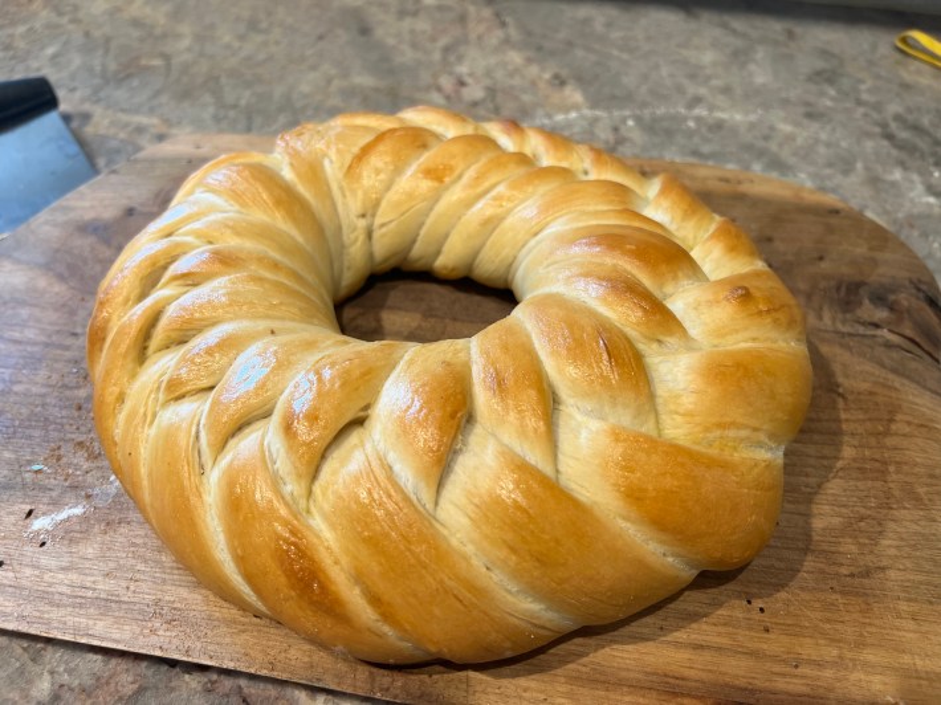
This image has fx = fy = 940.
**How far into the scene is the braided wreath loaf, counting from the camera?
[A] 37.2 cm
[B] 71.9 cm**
A

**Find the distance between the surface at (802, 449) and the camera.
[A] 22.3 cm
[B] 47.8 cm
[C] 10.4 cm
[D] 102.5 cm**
B

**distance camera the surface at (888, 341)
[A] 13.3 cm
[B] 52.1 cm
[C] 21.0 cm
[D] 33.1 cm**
B

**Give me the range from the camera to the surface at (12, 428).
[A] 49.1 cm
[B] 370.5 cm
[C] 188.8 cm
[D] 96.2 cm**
A

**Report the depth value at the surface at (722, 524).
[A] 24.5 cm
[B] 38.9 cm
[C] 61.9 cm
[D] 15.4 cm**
B

